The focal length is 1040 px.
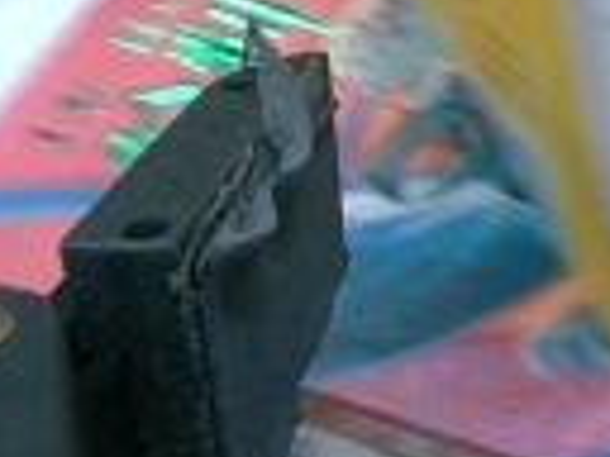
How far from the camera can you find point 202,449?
84 millimetres

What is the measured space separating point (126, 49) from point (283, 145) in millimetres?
134

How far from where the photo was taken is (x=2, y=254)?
0.20 metres

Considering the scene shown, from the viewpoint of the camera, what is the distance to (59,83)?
221 millimetres

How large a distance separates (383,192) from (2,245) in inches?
2.65

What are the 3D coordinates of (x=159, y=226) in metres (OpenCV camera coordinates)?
(-0.010, 0.000, 0.082)

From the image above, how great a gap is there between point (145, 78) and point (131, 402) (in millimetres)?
141

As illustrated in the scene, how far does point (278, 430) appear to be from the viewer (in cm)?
9.3

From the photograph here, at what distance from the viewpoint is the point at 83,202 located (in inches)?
7.95

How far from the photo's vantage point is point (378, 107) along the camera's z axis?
0.653 feet

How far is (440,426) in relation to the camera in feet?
0.52

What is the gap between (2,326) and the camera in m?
0.08

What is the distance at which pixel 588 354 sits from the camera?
15.9cm

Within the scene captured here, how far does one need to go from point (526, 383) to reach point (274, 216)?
0.09 meters

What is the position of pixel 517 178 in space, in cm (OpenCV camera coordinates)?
(3.8, -0.9, 18.2)

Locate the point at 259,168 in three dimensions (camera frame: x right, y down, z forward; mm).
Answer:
(-3, -5, 91)
